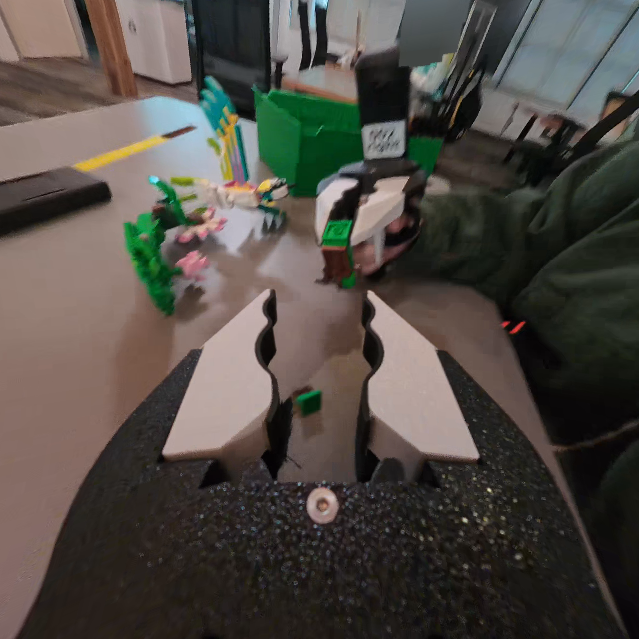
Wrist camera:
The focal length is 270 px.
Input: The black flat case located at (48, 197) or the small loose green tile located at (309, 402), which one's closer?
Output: The small loose green tile.
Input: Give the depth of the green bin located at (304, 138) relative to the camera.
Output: 37.3 cm.
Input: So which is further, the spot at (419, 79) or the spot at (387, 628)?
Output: The spot at (419, 79).
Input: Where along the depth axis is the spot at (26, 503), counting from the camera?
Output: 13.8 cm.
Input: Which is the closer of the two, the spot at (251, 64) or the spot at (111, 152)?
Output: The spot at (111, 152).
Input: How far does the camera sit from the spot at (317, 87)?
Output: 147.8 cm.
